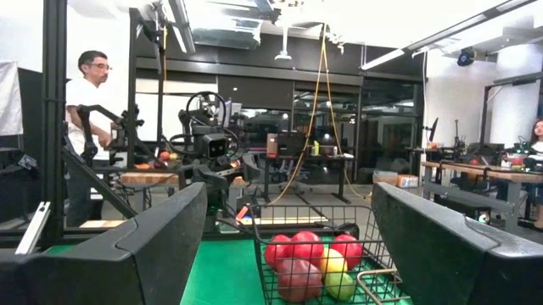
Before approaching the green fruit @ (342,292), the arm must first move 11 centimeters right and 34 centimeters down.
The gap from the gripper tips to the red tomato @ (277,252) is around 44 centimeters.
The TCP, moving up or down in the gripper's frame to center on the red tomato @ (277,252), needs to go 30 centimeters down.
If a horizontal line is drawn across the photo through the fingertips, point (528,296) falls below it.
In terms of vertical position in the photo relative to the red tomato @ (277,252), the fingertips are further up.
